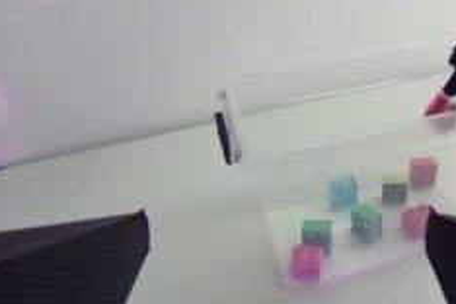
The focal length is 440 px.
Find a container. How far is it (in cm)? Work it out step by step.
Pixel: (324, 121)
Opposite edges: (362, 53), (399, 257)
Size in the image = sqrt((399 - 362)**2 + (257 - 53)**2) = 207 px
True size ~ 23.5 cm
Depth = focal length * true size / size in the image = 440 * 23.5 / 207 = 50.0 cm
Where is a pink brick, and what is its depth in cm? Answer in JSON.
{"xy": [306, 256], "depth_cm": 42.5}
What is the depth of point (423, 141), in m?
0.36
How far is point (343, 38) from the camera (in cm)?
81.1
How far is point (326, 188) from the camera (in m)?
0.37
